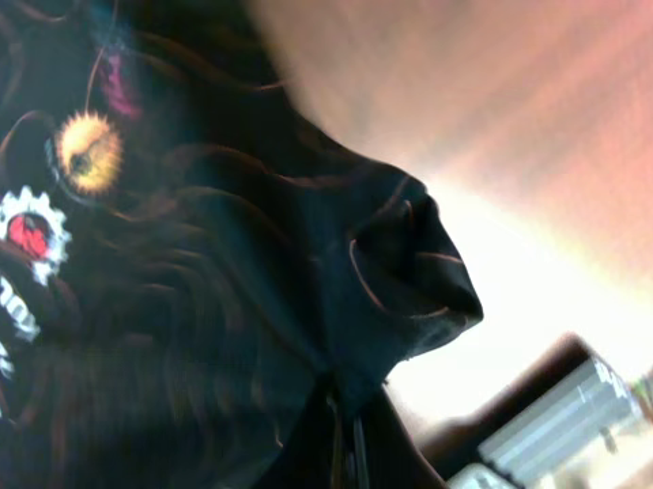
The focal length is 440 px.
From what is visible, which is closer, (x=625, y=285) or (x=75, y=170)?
(x=75, y=170)

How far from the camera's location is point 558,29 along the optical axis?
0.676 feet

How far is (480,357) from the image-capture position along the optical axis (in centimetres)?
28.8

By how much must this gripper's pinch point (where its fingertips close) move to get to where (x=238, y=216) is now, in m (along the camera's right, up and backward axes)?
(-0.048, 0.049, -0.131)

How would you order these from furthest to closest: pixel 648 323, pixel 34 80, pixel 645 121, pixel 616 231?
pixel 648 323 → pixel 616 231 → pixel 645 121 → pixel 34 80

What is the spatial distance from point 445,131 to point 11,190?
216mm

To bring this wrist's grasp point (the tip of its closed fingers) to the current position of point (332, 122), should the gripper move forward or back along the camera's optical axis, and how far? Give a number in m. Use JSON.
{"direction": "forward", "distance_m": 0.123}

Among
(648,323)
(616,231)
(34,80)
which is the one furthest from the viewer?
(648,323)

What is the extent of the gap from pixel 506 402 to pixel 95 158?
29.7 centimetres

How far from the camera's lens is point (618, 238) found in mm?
257

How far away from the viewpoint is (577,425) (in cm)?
31.0

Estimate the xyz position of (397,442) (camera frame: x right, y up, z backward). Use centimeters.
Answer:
(1.1, -3.0, -6.7)

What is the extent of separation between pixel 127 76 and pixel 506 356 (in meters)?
0.273

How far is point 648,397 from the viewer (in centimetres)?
31.4

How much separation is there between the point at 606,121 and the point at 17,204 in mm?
304

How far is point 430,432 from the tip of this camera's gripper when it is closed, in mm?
249

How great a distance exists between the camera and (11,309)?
24.3 centimetres

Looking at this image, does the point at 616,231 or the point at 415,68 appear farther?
the point at 616,231

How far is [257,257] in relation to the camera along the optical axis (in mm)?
231

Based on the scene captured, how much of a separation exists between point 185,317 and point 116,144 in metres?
0.097

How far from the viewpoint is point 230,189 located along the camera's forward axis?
0.222m

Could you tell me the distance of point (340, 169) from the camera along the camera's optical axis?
225mm

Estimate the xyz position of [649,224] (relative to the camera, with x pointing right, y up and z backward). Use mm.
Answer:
(194, 12, -255)

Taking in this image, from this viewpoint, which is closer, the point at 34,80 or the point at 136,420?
the point at 34,80

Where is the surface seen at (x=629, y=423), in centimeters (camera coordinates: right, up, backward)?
(22.2, -13.1, -31.2)

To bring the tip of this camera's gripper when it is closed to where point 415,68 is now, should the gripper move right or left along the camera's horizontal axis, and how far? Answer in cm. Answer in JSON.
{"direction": "right", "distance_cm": 3.9}
